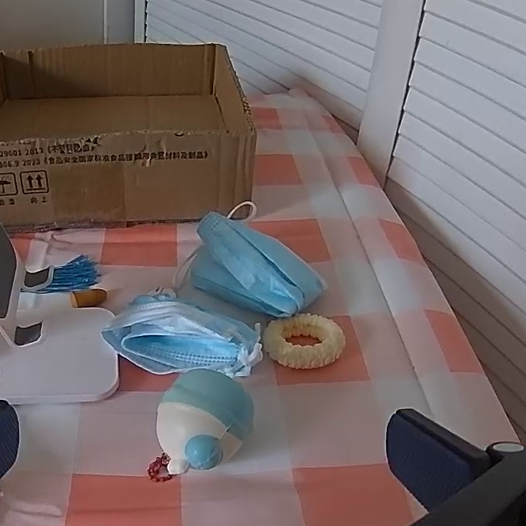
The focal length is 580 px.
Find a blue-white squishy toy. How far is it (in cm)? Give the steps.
Location: (205, 419)
Endpoints: (156, 421), (252, 421)
Apparent span = 252 - 156 = 96 px
True span ≈ 4.6 cm
Distance = focal length × true span / apparent span = 580 × 4.6 / 96 = 27.8 cm
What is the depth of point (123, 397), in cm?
31.6
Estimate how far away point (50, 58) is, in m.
0.581
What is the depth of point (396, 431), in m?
0.127
